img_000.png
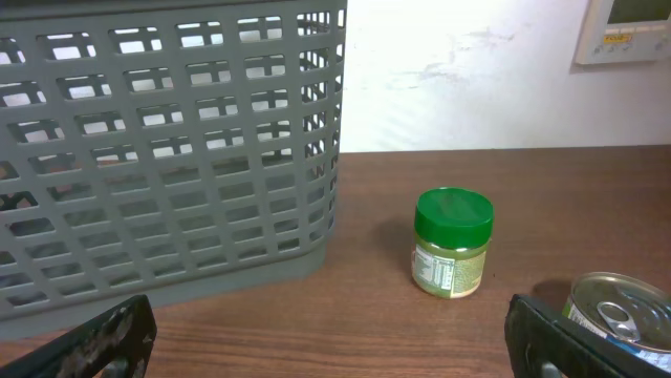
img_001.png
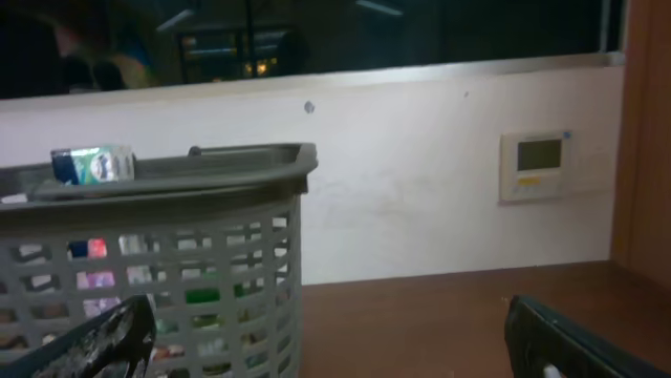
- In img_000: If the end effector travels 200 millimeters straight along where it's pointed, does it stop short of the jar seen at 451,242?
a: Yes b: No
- b
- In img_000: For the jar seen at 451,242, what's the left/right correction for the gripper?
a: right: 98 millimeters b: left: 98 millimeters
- a
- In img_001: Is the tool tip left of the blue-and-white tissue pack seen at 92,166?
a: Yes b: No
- b
